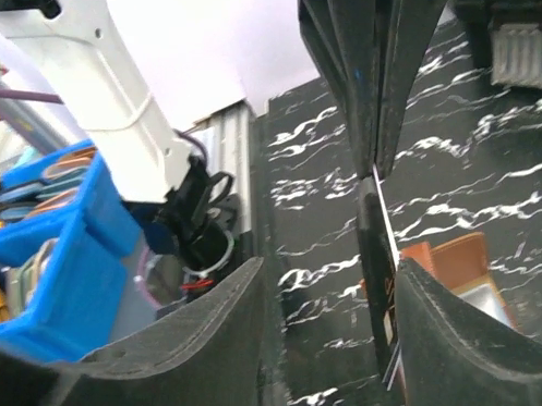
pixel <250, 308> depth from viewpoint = 111 millimeters
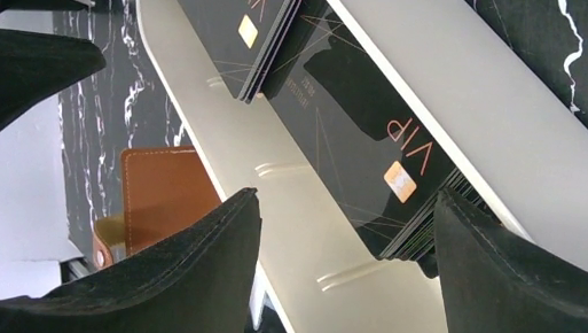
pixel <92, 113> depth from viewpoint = 584 millimeters
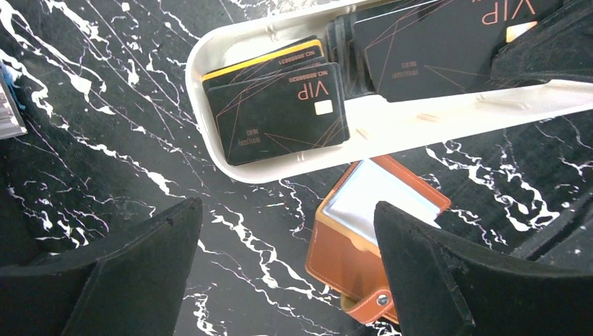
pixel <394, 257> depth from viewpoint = 122 millimeters
